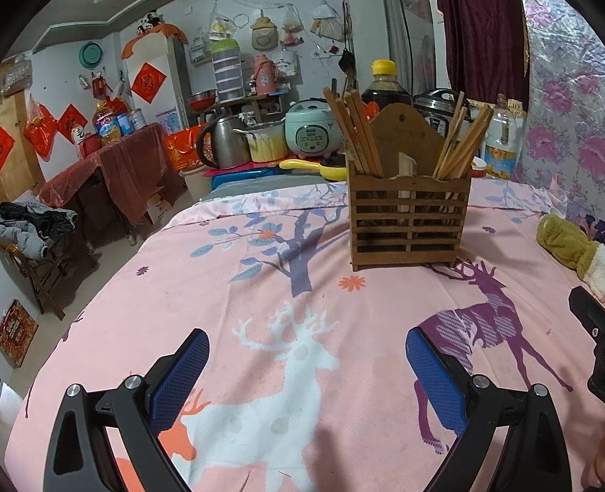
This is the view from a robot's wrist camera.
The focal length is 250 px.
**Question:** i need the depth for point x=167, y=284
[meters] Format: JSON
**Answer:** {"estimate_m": 0.308}

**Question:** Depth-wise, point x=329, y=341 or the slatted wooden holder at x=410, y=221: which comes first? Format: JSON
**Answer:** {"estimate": "point x=329, y=341"}

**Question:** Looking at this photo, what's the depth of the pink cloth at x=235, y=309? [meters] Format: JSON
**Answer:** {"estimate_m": 0.255}

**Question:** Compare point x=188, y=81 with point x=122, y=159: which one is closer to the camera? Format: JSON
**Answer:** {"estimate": "point x=122, y=159"}

